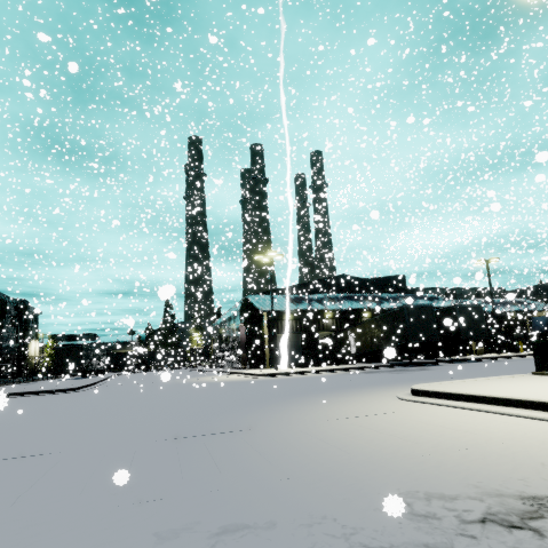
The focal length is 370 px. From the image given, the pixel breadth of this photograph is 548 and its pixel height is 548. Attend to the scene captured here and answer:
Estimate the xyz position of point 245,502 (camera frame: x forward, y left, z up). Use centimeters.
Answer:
(316, 26, -212)

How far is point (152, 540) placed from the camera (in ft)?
8.30

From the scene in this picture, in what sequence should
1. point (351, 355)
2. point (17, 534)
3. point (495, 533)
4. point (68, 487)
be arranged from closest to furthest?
point (495, 533), point (17, 534), point (68, 487), point (351, 355)

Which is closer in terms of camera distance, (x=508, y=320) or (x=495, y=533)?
(x=495, y=533)

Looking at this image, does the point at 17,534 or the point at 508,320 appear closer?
the point at 17,534

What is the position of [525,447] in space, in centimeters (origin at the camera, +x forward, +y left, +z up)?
(436, -315, -219)

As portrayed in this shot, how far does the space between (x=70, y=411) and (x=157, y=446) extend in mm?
7736

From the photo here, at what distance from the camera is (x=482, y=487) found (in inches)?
124

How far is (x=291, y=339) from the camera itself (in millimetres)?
40394

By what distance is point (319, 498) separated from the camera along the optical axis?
10.3ft

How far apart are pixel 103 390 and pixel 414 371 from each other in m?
18.6

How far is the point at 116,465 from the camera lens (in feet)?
15.3

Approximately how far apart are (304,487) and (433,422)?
3815 mm

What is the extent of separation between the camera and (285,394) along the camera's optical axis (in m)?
12.7

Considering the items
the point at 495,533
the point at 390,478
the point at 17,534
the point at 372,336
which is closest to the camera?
the point at 495,533

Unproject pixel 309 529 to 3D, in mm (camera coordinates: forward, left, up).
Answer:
(2572, -269, -1934)

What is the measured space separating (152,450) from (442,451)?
4.17 metres

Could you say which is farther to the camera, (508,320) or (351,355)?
(508,320)

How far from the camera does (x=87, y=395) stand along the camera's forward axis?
18220 millimetres

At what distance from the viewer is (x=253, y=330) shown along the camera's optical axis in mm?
38996

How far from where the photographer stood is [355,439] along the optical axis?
532 centimetres

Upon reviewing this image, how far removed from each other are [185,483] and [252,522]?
4.38 ft

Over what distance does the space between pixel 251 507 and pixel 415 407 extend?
19.9ft
